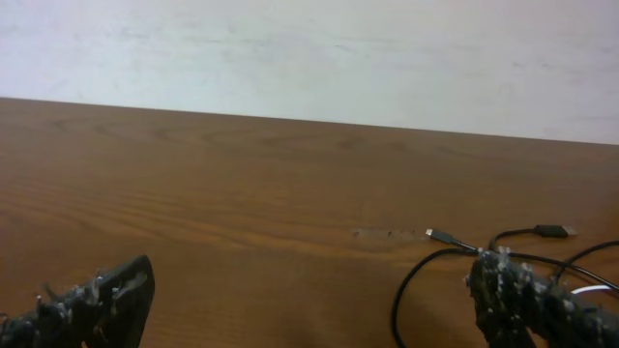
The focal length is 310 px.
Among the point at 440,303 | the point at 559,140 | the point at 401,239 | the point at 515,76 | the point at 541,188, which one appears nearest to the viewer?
the point at 440,303

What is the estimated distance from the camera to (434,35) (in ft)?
1.68

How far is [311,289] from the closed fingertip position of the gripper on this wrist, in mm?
204

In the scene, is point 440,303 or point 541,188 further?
point 541,188

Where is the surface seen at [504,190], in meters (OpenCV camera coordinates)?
(0.271, 0.025, 0.428)

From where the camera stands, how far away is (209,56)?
579 millimetres

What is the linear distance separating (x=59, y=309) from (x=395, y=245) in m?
0.31

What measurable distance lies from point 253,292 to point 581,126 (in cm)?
63.0

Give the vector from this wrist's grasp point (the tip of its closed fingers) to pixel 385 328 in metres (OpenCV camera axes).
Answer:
(0.065, 0.093, 0.161)

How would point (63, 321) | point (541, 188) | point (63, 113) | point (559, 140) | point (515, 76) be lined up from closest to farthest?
point (63, 321) < point (541, 188) < point (515, 76) < point (559, 140) < point (63, 113)

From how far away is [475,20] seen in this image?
497 millimetres

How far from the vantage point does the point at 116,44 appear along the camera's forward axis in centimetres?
59.1

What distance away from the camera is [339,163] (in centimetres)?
47.5

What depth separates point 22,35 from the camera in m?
0.61

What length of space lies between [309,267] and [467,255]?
0.547ft

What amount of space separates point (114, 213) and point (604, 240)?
1.848 ft

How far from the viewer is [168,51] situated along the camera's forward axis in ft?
1.92

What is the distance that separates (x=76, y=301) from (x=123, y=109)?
67.4 cm

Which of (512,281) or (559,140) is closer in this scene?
(512,281)

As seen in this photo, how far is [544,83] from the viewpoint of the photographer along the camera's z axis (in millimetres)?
527

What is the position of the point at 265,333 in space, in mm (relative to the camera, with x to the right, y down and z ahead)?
(-33, 129, 250)

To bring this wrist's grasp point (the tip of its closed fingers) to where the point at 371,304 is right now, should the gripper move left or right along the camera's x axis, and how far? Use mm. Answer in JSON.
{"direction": "right", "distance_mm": 58}

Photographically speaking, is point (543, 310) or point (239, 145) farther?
point (239, 145)

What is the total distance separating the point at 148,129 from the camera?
55.9 cm

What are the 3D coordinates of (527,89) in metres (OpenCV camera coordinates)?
(0.381, -0.143, 0.535)

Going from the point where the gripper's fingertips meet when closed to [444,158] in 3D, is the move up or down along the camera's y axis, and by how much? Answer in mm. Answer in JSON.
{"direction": "up", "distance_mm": 58}

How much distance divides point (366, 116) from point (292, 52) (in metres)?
0.18
